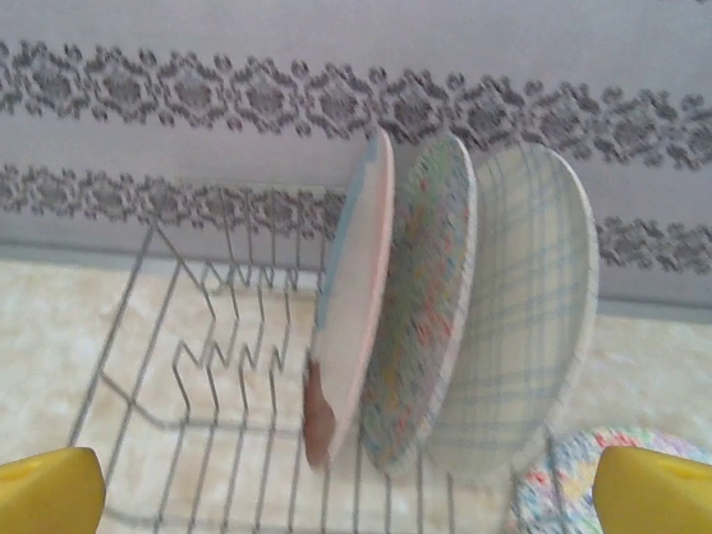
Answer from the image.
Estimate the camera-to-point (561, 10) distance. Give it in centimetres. 33.9
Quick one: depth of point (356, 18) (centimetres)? 35.4
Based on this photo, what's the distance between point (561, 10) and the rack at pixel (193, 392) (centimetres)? 43.0
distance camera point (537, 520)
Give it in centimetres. 40.7
